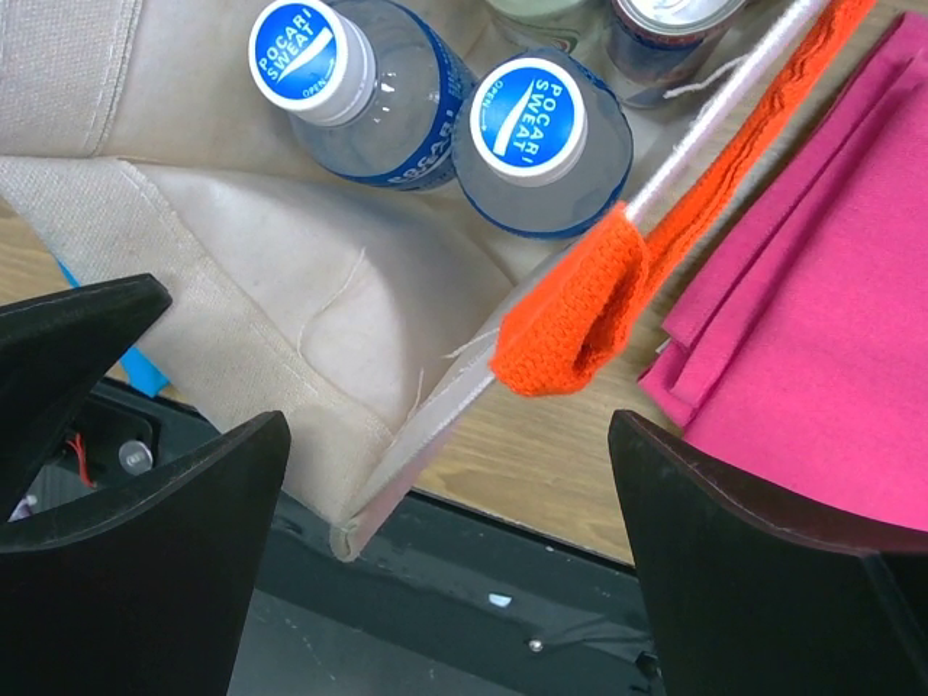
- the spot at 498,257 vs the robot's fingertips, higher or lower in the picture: Higher
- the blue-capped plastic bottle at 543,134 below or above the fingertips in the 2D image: Above
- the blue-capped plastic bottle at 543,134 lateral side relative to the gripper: Right
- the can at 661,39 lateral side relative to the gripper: Right
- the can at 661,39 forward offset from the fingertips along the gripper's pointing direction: 5.4 in
